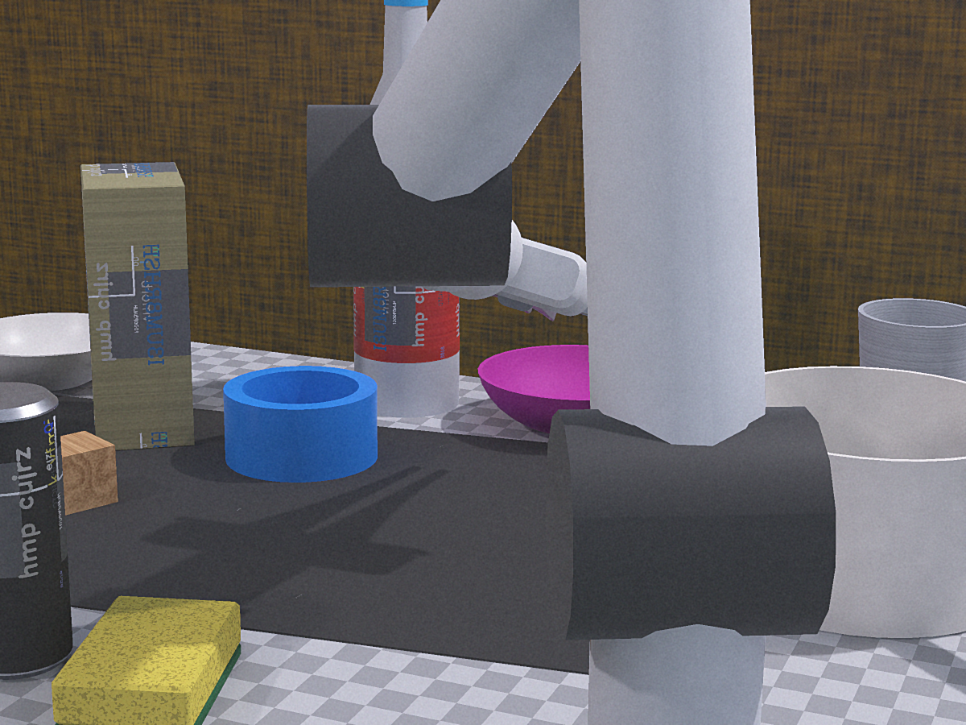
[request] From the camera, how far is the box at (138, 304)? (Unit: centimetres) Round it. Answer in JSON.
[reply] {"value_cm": 112}
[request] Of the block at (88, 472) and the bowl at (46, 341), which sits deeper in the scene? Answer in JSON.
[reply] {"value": "bowl"}
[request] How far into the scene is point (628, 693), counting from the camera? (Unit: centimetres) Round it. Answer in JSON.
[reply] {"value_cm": 63}
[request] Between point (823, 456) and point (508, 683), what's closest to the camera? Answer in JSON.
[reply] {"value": "point (823, 456)"}
